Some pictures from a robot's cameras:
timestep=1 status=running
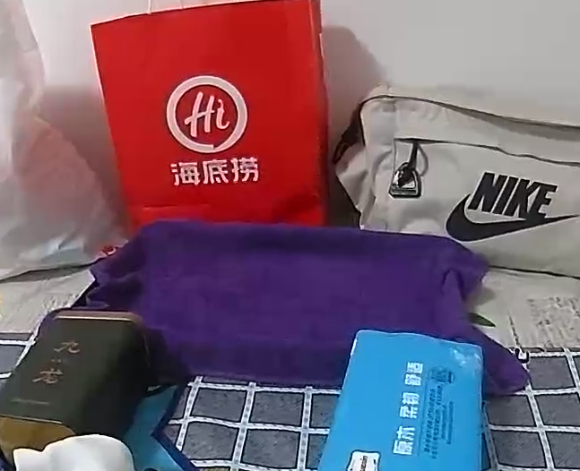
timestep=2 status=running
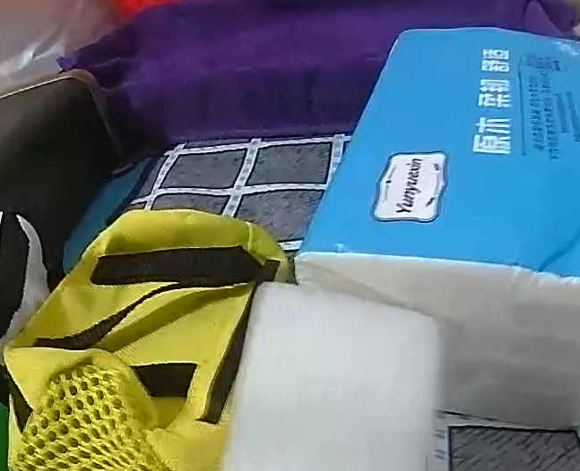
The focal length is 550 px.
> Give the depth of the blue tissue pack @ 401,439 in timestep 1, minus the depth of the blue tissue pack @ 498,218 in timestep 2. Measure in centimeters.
15.4 cm
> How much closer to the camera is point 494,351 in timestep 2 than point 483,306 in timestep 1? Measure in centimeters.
37.4 cm
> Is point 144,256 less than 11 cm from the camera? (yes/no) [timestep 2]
No
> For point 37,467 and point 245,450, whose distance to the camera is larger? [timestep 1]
Point 245,450
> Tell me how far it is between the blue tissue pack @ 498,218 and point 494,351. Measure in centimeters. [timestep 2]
3.1 cm
